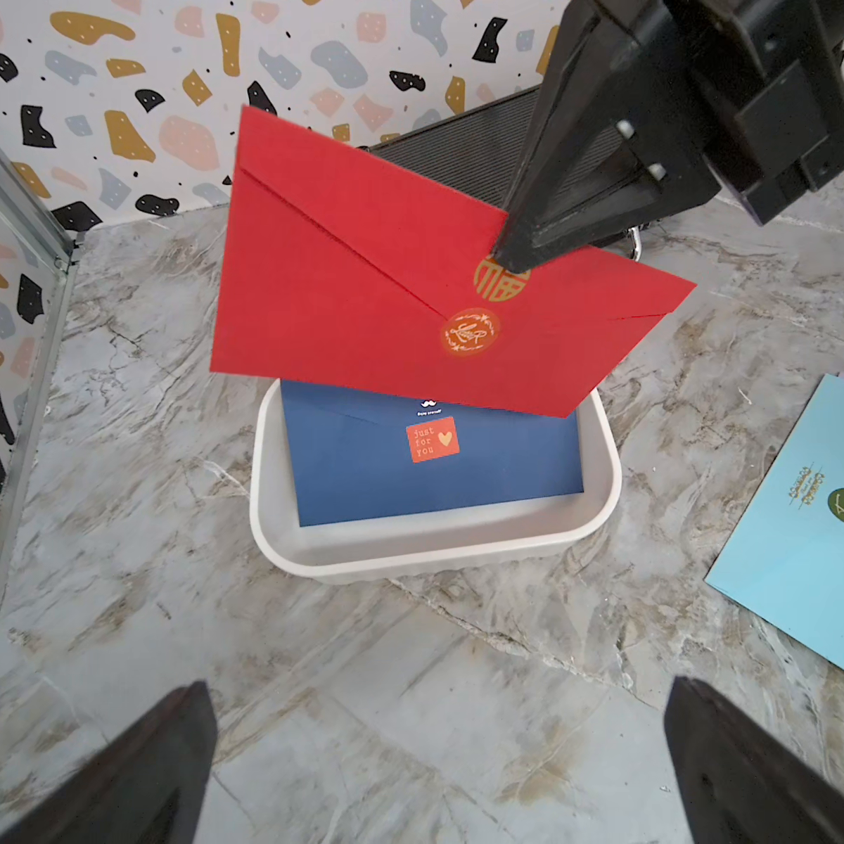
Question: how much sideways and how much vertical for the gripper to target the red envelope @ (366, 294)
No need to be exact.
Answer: The end effector points straight at the red envelope @ (366, 294) after shifting 1 inch to the left and 2 inches up.

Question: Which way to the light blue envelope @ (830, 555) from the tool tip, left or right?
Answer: The light blue envelope @ (830, 555) is positioned to the gripper's right.

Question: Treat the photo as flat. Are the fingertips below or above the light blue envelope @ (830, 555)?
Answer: The fingertips appear below the light blue envelope @ (830, 555) in the photo.

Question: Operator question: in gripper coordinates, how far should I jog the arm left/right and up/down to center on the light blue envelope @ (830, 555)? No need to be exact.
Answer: To center the light blue envelope @ (830, 555) on the tool axis, the gripper moves 11 inches right and 5 inches down.

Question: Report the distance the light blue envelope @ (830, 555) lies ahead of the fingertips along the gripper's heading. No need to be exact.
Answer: Along the tool axis, the light blue envelope @ (830, 555) sits beyond the tool tip by 8 inches.

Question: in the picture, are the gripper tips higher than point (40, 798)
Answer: Yes.

